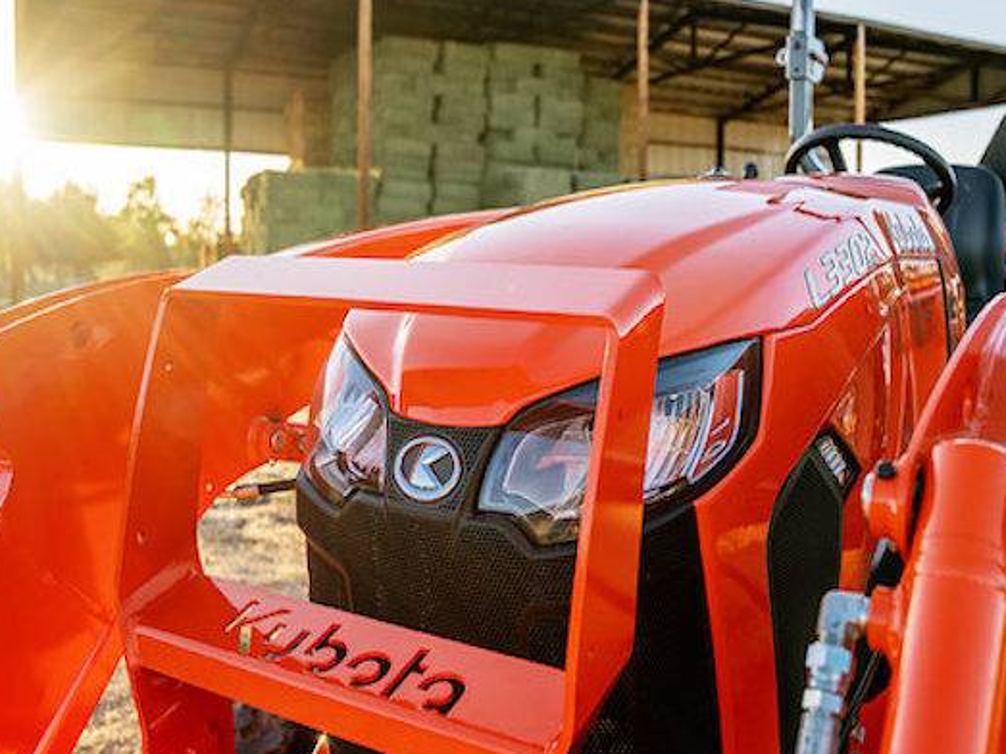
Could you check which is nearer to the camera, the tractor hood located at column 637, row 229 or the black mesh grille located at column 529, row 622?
The nearer one is the black mesh grille.
